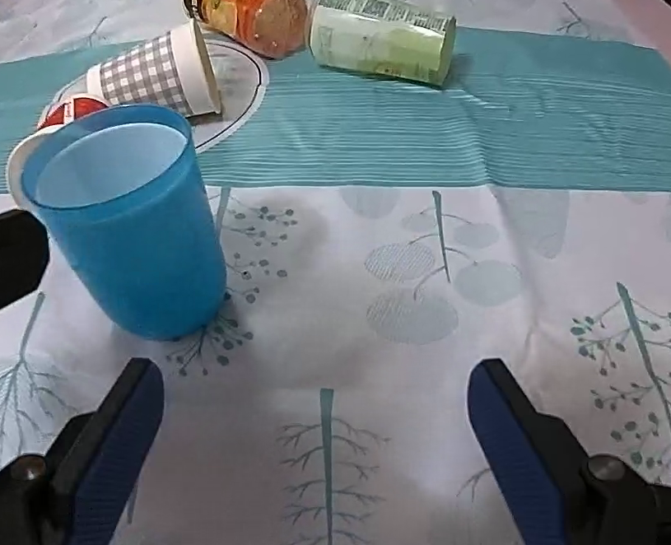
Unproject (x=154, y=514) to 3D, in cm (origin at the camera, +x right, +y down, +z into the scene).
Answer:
(-7.5, 10.4, 18.6)

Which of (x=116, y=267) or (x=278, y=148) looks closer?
(x=116, y=267)

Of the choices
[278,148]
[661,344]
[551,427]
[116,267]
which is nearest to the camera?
[551,427]

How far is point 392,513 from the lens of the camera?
18.6 cm

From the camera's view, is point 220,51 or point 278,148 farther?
point 220,51

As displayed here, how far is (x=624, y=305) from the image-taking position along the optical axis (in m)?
0.240

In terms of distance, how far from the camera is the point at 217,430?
211mm

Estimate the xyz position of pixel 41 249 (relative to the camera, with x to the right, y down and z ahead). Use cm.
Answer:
(-6.5, -0.4, 9.9)

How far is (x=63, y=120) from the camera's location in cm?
25.5

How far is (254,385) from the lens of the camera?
22.4 centimetres

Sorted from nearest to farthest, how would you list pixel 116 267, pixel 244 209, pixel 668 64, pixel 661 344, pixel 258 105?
pixel 116 267 < pixel 661 344 < pixel 244 209 < pixel 258 105 < pixel 668 64

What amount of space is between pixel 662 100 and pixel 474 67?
0.177 m

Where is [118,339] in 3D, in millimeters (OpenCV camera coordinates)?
(-110, 36, 239)

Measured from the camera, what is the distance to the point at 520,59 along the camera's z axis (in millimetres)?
394

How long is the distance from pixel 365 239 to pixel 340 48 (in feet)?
0.545

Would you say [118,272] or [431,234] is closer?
[118,272]

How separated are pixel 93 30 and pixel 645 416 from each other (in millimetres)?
621

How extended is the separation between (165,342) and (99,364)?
0.120ft

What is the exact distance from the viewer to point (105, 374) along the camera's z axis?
22.7cm

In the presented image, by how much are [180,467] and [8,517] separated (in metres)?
0.146

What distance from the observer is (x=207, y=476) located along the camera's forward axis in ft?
0.649

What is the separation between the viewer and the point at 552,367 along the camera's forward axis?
222 mm

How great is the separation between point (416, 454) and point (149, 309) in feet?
0.433
